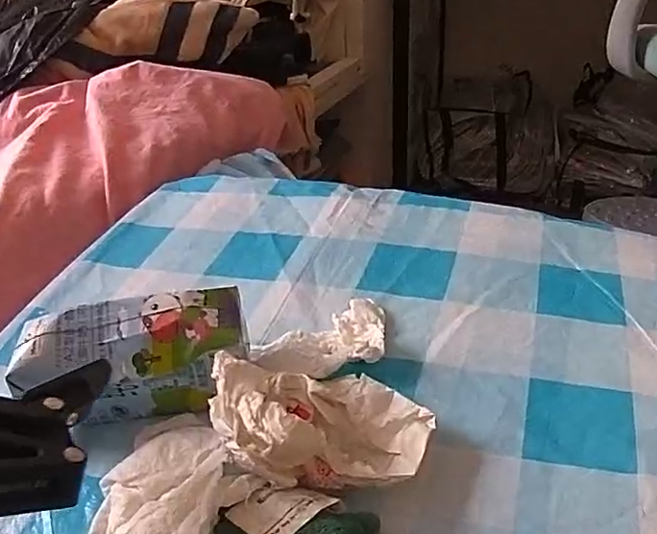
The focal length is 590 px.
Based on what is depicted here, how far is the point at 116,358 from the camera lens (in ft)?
0.883

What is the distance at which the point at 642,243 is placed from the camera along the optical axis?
0.387m

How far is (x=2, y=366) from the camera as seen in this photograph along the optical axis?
0.338 m

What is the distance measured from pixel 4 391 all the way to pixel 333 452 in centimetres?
22.2

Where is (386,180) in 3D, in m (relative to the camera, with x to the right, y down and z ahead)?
(0.126, -0.201, 1.346)

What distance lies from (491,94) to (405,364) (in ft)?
4.201

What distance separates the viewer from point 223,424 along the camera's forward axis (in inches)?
8.57

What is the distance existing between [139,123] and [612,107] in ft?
3.831

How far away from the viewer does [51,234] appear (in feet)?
1.488

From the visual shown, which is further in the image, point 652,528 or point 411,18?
point 411,18

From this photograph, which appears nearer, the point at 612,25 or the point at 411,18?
the point at 612,25

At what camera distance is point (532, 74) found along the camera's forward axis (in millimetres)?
1502

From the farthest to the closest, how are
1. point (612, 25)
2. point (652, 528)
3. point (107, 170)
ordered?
point (612, 25) > point (107, 170) > point (652, 528)

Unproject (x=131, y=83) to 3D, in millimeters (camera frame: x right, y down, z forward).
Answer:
(-228, -219, 633)

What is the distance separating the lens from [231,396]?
227 millimetres

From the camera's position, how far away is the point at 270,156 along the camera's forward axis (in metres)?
0.618

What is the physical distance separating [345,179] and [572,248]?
0.851 metres

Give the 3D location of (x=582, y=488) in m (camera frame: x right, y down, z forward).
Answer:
(0.108, 0.092, 0.223)

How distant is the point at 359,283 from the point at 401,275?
2.7 centimetres

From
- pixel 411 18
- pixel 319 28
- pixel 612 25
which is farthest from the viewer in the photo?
pixel 411 18

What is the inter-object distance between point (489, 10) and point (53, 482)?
1602 millimetres

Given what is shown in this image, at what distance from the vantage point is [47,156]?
0.532m

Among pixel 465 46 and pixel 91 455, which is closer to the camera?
pixel 91 455
